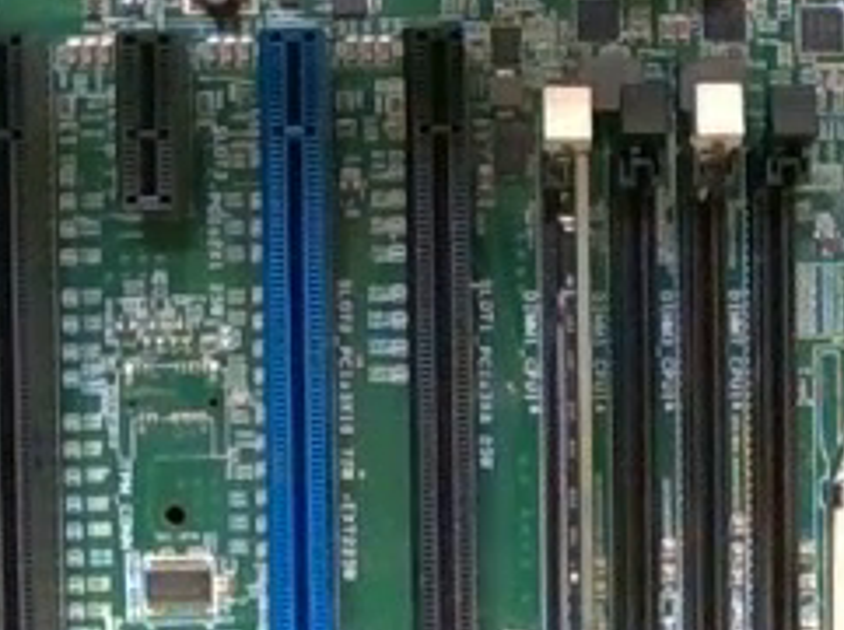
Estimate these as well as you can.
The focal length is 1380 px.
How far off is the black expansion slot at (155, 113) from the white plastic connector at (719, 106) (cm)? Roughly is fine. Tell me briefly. About 8 cm.
